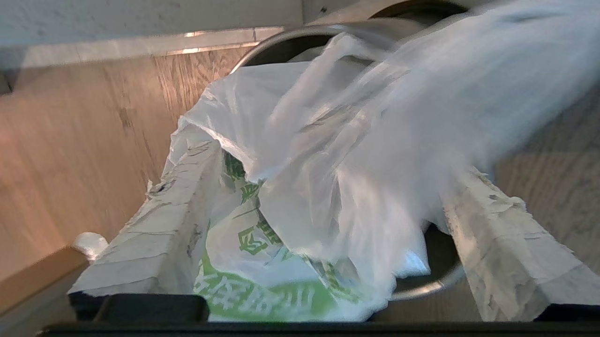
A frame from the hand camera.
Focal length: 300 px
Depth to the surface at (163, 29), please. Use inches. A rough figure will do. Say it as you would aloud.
Eleven inches
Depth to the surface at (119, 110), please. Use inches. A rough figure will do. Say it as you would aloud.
Thirty-three inches
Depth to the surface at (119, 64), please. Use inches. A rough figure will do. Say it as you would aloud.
Thirty inches
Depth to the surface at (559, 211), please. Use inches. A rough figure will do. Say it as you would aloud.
Sixteen inches
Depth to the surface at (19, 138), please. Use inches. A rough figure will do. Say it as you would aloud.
Fifty-two inches
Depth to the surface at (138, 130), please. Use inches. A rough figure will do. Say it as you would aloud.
Thirty-three inches
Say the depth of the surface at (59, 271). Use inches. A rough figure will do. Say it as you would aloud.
Fifty-eight inches
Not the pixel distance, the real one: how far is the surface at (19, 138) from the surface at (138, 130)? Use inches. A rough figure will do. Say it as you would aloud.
Thirty-seven inches
